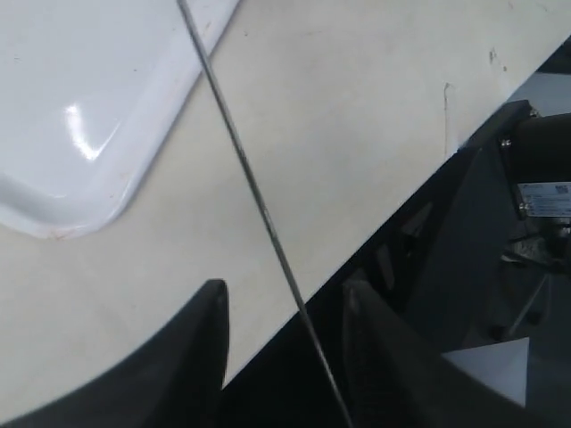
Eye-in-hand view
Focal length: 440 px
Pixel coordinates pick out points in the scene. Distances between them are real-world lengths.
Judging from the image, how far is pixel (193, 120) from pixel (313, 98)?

roughly 3.6 inches

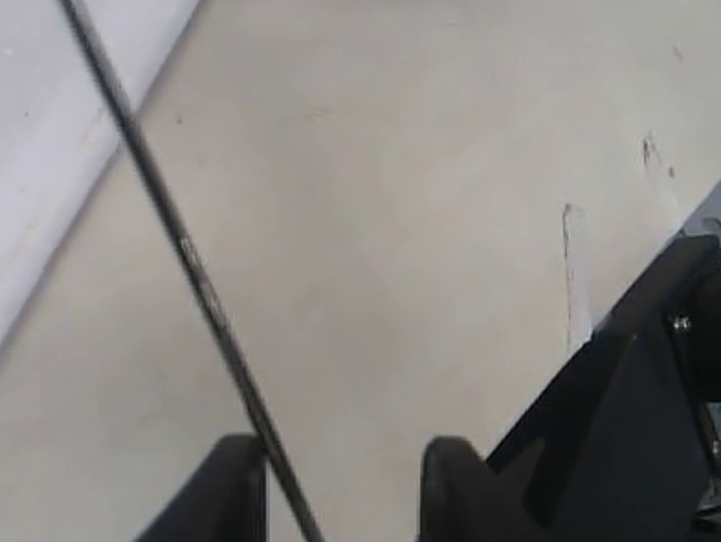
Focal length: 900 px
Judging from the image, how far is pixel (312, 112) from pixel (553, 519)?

roughly 8.7 inches

